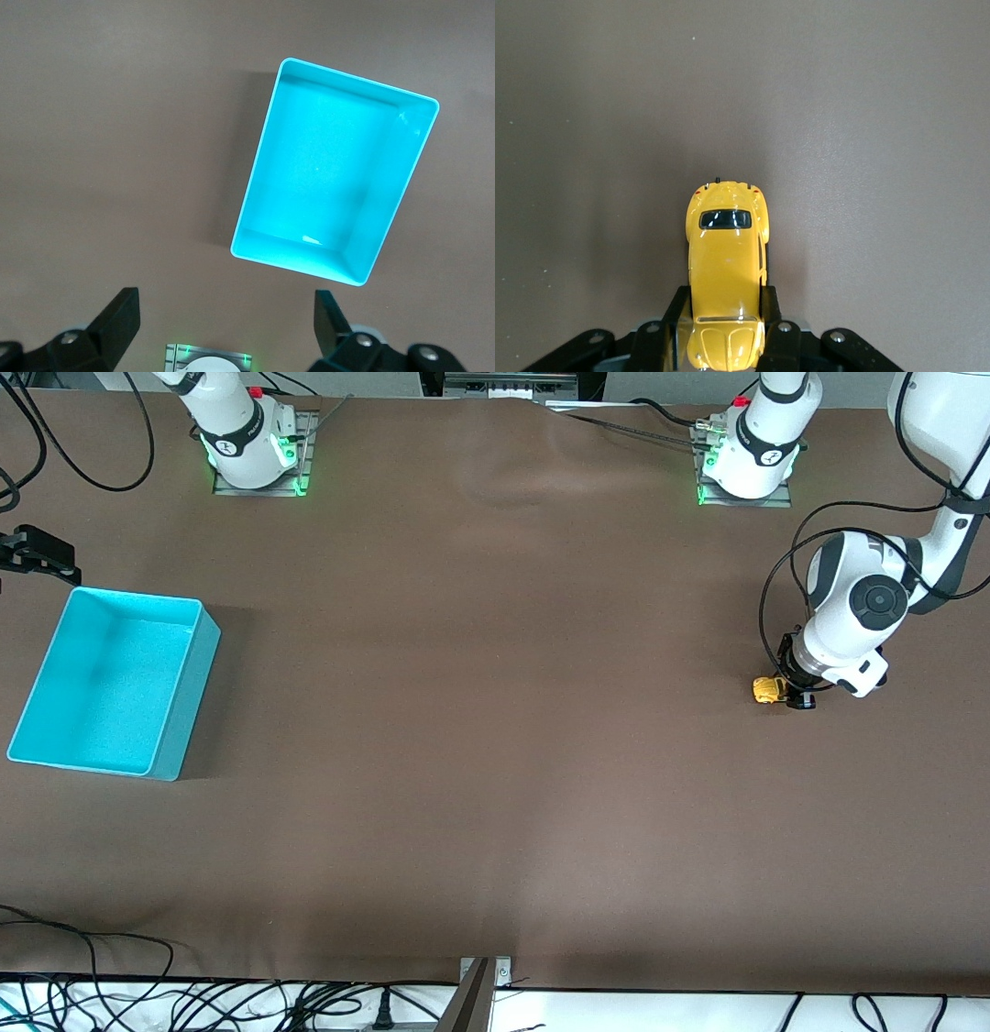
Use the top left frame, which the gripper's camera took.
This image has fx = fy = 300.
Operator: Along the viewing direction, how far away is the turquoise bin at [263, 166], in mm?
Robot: Maybe 559 millimetres.
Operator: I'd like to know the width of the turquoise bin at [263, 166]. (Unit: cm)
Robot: 25.2 centimetres
